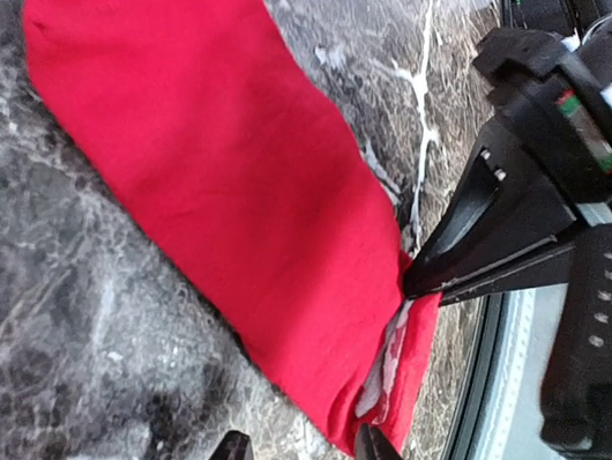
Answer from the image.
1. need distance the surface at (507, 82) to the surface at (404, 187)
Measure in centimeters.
8.4 centimetres
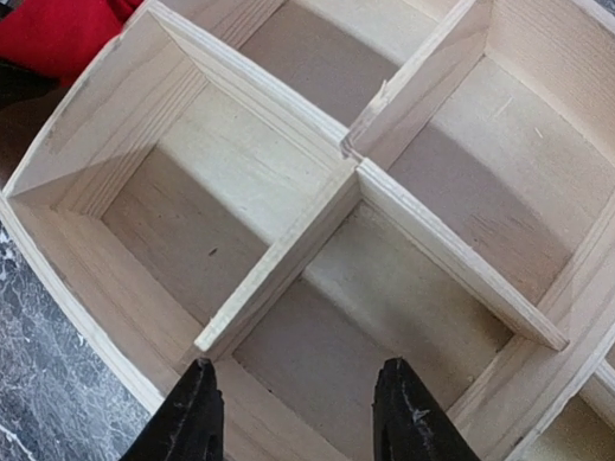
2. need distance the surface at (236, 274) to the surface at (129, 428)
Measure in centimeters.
8.2 centimetres
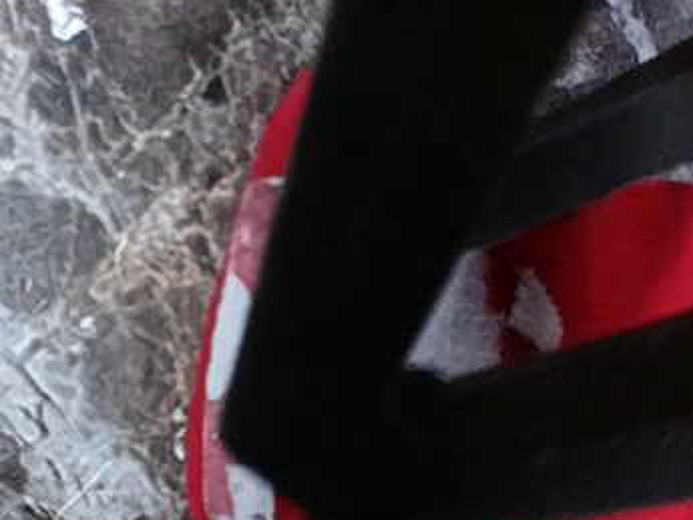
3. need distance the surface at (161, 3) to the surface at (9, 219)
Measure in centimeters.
3.2 centimetres
